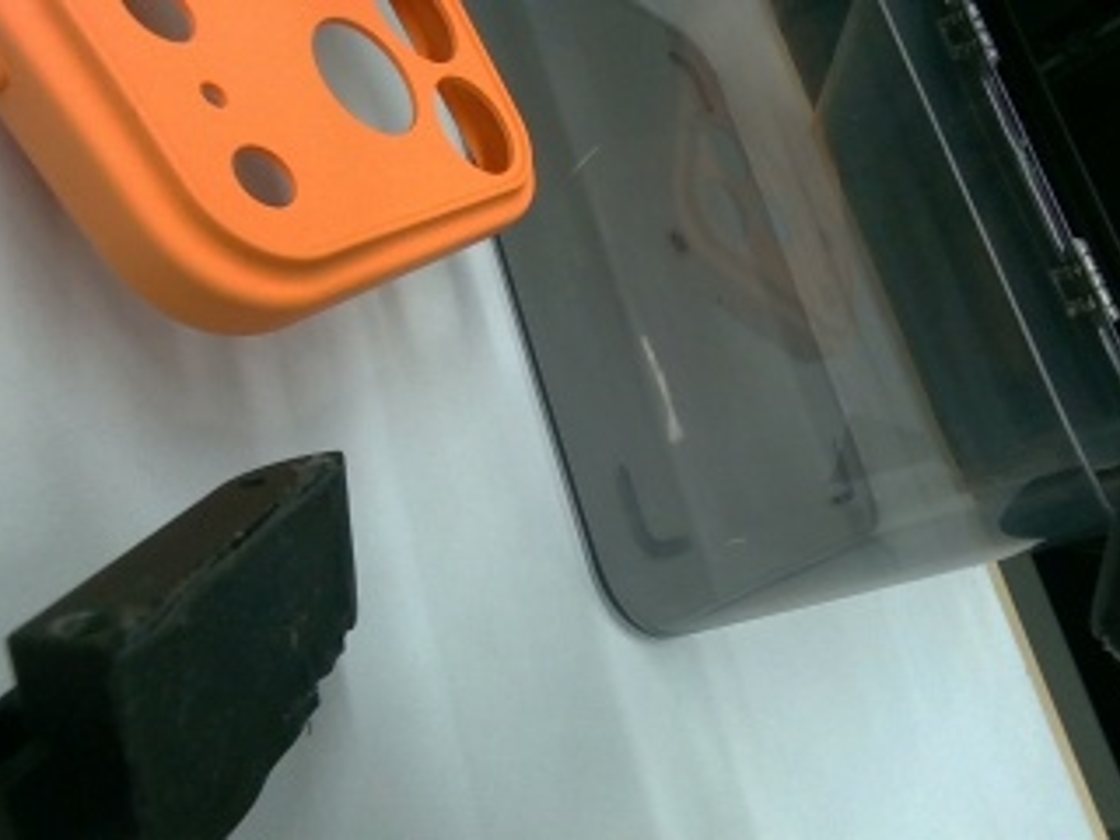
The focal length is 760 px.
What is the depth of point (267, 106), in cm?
9.1
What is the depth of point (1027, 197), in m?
0.270
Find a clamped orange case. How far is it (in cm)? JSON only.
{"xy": [257, 204], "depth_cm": 8.6}
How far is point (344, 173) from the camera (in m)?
0.098
